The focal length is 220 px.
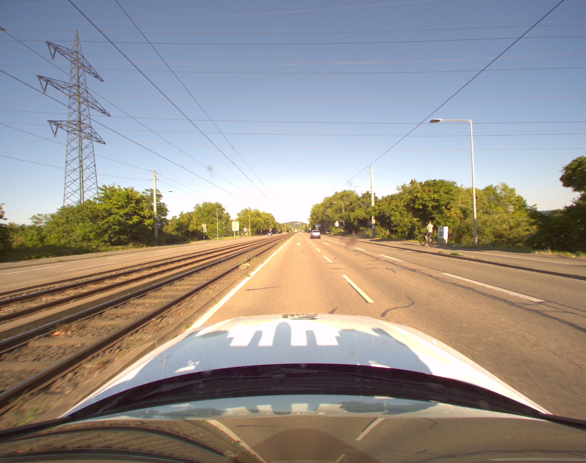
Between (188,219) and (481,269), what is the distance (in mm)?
48129

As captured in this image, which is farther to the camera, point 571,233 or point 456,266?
point 571,233

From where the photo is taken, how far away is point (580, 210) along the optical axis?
1087 centimetres

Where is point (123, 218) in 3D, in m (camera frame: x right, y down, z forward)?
(-21.46, -1.43, 27.10)

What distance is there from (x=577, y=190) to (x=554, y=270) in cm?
483

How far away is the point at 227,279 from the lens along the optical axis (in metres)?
7.63

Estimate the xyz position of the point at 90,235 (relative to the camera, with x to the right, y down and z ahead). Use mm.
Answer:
(-21969, 571, 23345)

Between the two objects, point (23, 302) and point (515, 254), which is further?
point (515, 254)

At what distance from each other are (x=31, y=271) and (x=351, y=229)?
2036 inches

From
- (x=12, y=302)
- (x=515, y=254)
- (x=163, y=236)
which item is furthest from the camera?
(x=163, y=236)

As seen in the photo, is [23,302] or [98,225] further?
[98,225]

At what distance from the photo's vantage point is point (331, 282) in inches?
251

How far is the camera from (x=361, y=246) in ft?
66.0

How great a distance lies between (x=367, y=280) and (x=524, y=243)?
548 inches

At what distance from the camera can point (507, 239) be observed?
65.4ft

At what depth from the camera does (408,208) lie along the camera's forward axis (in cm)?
2035

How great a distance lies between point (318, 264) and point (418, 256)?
20.3 ft

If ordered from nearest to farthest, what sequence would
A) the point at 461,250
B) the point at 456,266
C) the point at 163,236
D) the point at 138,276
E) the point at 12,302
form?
the point at 12,302 < the point at 138,276 < the point at 456,266 < the point at 461,250 < the point at 163,236

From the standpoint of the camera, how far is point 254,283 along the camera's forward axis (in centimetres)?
647

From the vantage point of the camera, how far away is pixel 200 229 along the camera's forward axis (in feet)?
157

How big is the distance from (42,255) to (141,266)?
1501 centimetres

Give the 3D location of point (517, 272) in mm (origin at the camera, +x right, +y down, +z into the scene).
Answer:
(7366, 1403, 7330)

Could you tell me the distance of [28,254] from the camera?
687 inches
